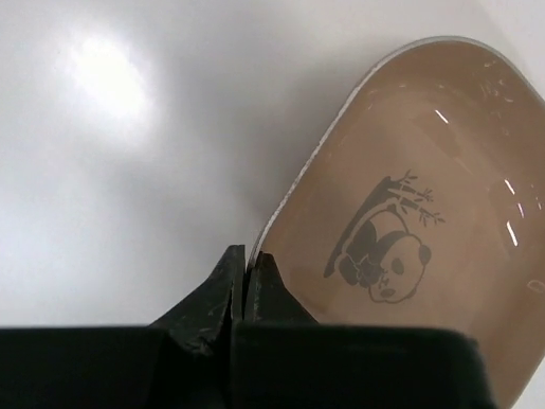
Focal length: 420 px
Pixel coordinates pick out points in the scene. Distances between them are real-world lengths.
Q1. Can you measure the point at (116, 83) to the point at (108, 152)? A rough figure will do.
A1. 3 cm or so.

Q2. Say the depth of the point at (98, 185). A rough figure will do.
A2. Looks like 18 cm.

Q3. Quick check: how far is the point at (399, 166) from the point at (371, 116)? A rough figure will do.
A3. They're about 3 cm apart.

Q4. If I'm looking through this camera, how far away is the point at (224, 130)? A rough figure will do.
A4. It's roughly 18 cm from the lens.

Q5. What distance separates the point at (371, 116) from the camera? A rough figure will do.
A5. That's 18 cm.

